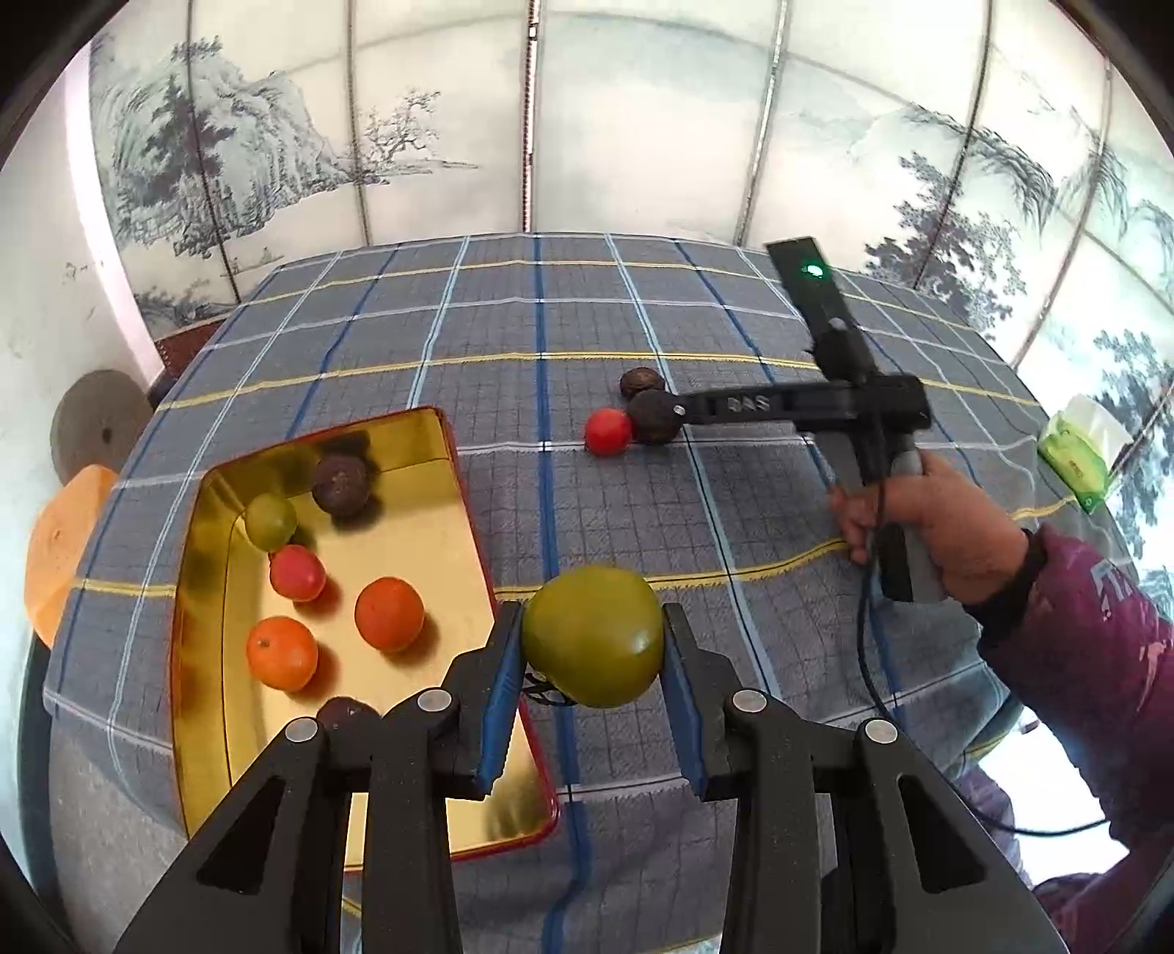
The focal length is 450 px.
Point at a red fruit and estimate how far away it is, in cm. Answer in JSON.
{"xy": [609, 428], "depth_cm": 29.2}
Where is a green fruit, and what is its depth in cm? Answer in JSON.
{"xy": [593, 630], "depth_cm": 10.4}
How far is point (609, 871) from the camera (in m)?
0.153
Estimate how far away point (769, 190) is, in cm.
79.2
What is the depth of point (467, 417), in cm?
32.5
